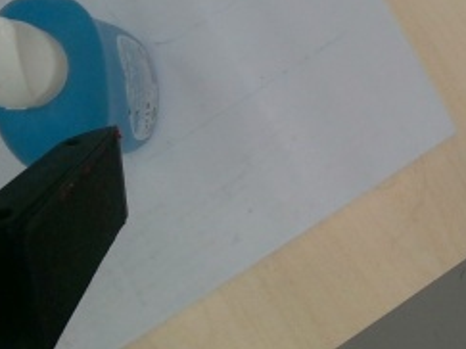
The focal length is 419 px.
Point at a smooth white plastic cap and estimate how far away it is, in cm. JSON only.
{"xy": [17, 64], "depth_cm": 14.8}
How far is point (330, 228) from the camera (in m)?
0.376
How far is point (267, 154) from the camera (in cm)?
35.7
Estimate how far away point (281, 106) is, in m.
0.357
